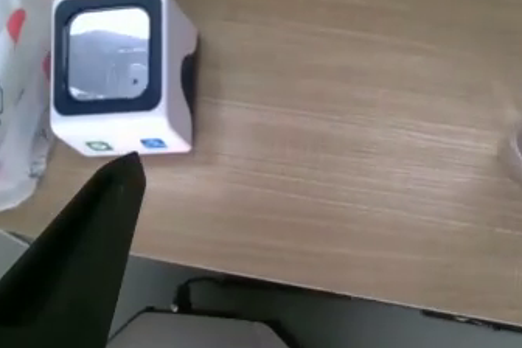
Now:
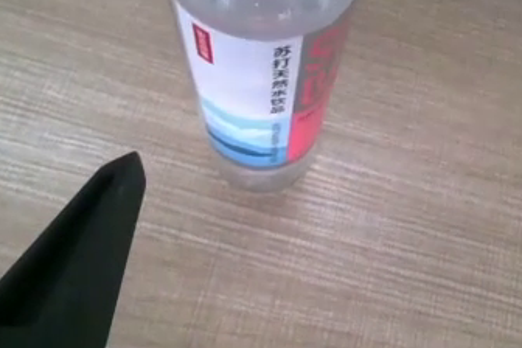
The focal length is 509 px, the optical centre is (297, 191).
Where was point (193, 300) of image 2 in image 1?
[516, 275]
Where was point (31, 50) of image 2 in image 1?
[351, 106]
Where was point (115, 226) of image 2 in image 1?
on the gripper
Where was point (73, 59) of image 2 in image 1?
[384, 109]
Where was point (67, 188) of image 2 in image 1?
[406, 205]
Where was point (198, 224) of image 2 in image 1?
[507, 220]
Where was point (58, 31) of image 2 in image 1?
[366, 89]
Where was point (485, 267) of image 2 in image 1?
out of view
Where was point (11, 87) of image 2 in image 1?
[345, 136]
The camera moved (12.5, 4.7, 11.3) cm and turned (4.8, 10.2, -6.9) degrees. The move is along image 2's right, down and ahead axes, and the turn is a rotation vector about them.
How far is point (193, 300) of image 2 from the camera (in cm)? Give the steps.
In image 1: (516, 275)
Lens distortion: small
Corrected for the turn = (516, 275) rotated by (-4.8, -10.2, 6.9) degrees = (405, 333)
Disparity in x = 405 - 193 = 212 px
Pixels from centre = 405 - 297 = 108 px
Depth = (focal length × move right - pixels from centre × move ahead) / disparity = (509 × 12.5 - 108 × 11.3) / 212 = (6362.5 - 1220.4) / 212 = 5142.1 / 212 = 24.3 cm
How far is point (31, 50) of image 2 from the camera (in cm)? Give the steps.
In image 1: (351, 106)
Lens distortion: small
Corrected for the turn = (351, 106) rotated by (-4.8, -10.2, 6.9) degrees = (267, 151)
Disparity in x = 267 - 31 = 236 px
Pixels from centre = 267 - 297 = -30 px
Depth = (focal length × move right - pixels from centre × move ahead) / disparity = (509 × 12.5 - (-30) × 11.3) / 236 = (6362.5 - (-339)) / 236 = 6701.5 / 236 = 28.4 cm
